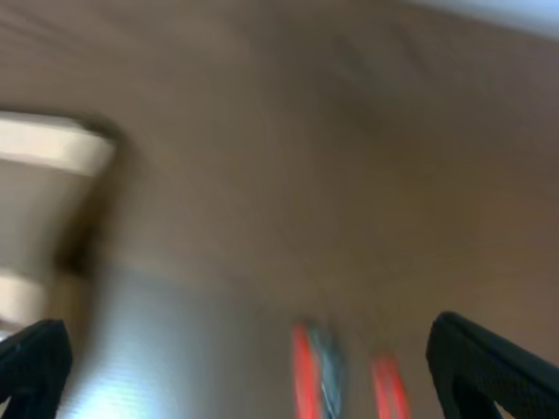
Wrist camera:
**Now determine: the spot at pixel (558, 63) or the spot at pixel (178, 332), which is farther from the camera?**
spot at pixel (558, 63)

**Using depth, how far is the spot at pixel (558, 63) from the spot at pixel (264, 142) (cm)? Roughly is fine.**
32

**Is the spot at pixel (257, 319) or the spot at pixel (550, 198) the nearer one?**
spot at pixel (257, 319)

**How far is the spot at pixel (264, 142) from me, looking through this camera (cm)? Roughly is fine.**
36

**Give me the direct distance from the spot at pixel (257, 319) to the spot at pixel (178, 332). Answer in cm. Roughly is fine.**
7

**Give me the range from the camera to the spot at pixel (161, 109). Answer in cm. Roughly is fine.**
35

